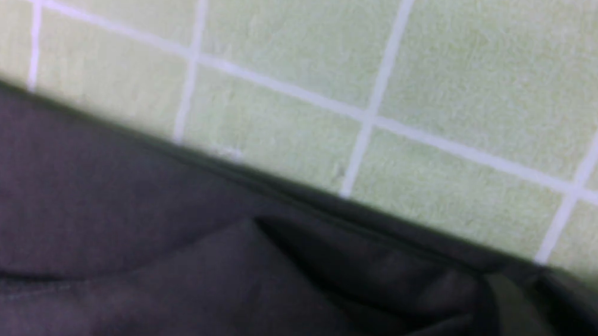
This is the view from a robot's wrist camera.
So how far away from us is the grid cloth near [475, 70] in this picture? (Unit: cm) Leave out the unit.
10.5
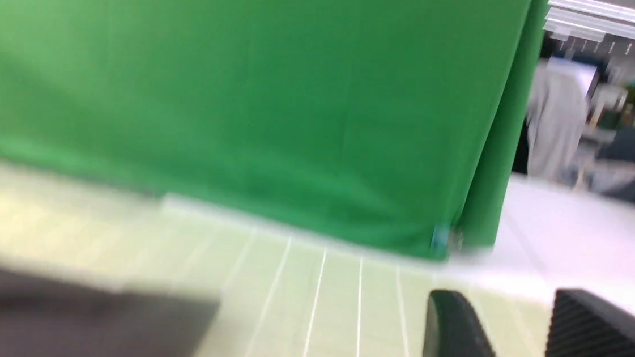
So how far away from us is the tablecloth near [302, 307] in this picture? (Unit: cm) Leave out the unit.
53.0
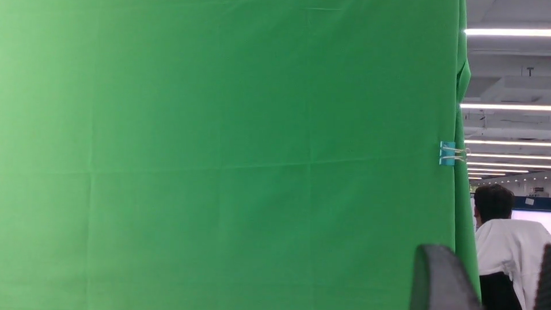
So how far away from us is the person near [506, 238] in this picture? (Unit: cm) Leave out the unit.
201.6
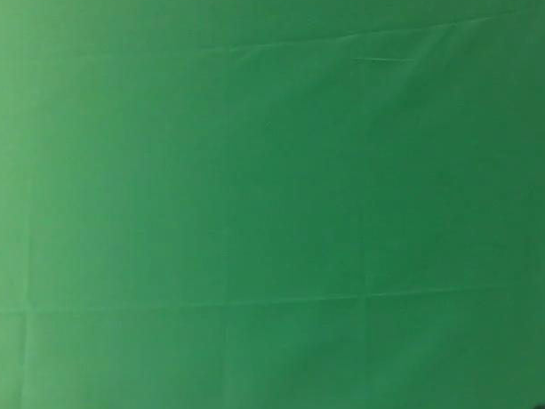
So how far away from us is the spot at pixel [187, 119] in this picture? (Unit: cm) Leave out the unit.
80.7
